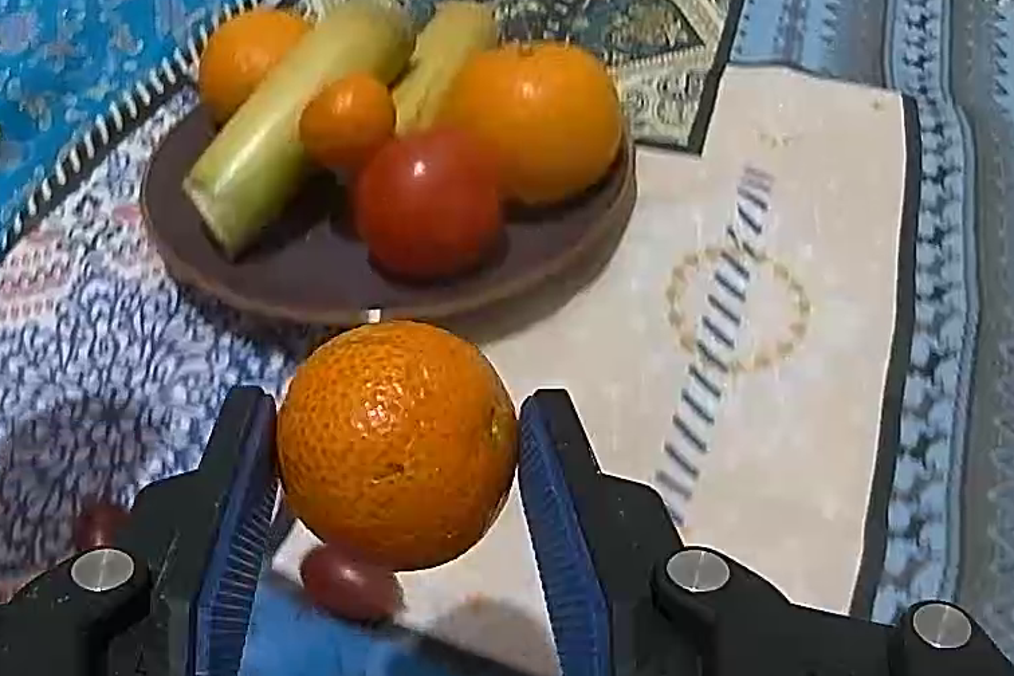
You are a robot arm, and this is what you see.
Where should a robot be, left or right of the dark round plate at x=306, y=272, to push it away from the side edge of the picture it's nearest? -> Left
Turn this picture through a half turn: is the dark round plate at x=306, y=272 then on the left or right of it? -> Right
